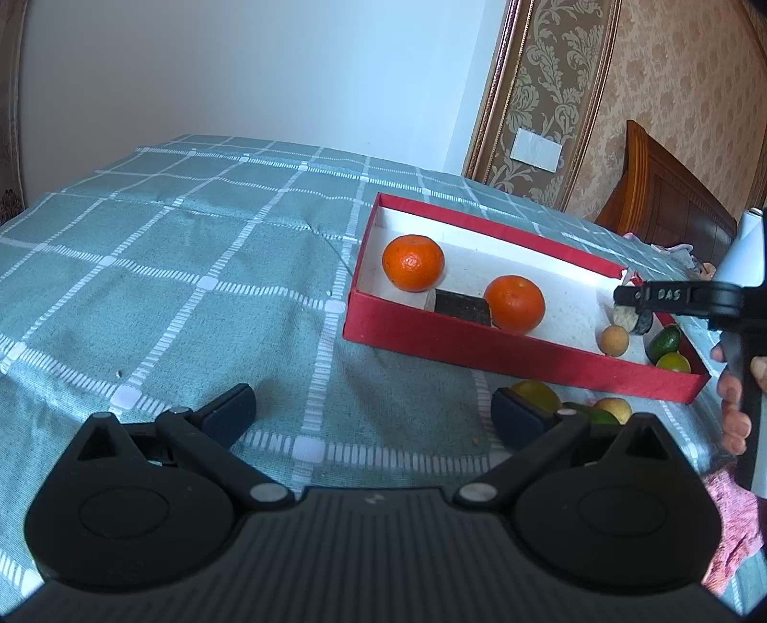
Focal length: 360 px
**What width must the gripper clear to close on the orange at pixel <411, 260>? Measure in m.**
My estimate is 0.045 meters.

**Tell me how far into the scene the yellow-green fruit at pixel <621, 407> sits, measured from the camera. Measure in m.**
Roughly 0.167 meters.

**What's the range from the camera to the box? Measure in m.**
Estimated at 0.354 meters.

